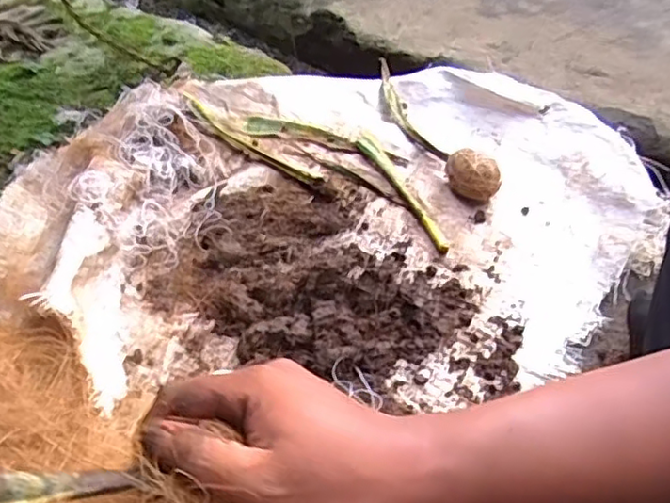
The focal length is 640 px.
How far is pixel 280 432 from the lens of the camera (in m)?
0.308

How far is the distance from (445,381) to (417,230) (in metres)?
0.217

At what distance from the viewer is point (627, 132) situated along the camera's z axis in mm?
917

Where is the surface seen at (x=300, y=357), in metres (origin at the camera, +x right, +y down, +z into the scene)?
(-0.036, 0.110, 0.660)

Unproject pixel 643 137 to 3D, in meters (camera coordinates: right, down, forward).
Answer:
(0.449, -0.165, 0.928)

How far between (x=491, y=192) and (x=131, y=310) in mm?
467

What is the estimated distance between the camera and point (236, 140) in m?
0.913

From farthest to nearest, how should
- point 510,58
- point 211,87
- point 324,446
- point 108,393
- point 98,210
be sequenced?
point 510,58 → point 211,87 → point 98,210 → point 108,393 → point 324,446

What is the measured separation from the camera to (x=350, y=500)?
309mm

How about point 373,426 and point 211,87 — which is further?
point 211,87

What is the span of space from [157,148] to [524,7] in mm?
718

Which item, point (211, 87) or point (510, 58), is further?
point (510, 58)

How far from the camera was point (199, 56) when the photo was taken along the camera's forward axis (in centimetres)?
105.5

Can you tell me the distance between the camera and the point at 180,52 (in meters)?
1.065

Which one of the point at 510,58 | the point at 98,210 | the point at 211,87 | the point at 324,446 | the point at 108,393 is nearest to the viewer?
the point at 324,446

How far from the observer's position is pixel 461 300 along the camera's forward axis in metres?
0.735

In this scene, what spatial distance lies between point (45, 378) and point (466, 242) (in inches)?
19.58

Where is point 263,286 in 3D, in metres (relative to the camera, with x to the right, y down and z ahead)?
(-0.080, 0.040, 0.717)

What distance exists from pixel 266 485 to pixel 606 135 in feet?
2.573

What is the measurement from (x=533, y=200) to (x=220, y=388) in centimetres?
63.0

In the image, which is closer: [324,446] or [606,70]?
[324,446]

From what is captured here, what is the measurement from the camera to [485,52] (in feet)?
3.550

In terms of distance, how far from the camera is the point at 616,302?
2.417 feet
